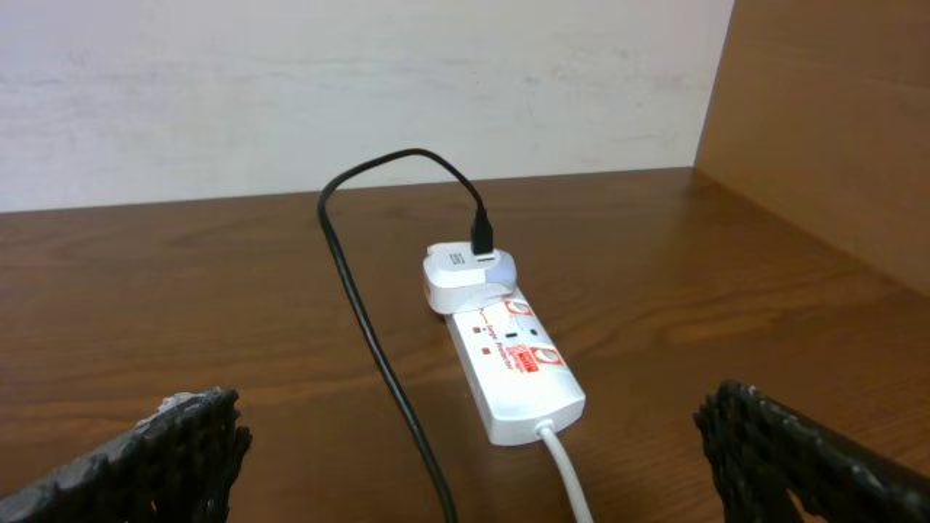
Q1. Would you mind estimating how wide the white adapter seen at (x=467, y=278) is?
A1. 6.8 cm

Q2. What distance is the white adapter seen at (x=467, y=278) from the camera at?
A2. 34.9 cm

